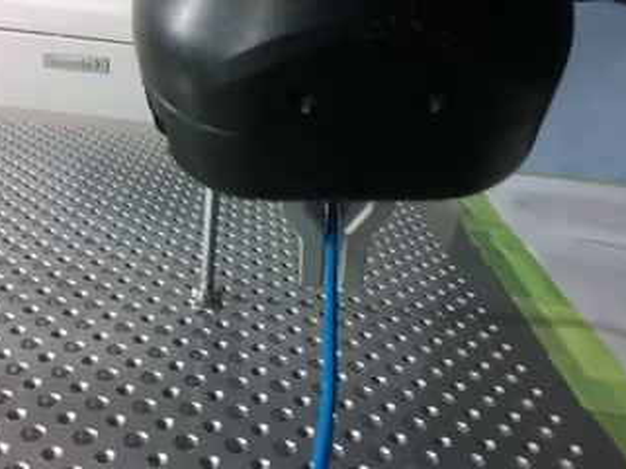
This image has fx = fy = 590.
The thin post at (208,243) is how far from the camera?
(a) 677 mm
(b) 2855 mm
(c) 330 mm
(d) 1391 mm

c

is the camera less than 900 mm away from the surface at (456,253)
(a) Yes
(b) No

a

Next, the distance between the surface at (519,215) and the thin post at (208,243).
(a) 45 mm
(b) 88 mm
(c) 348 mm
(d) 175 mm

c

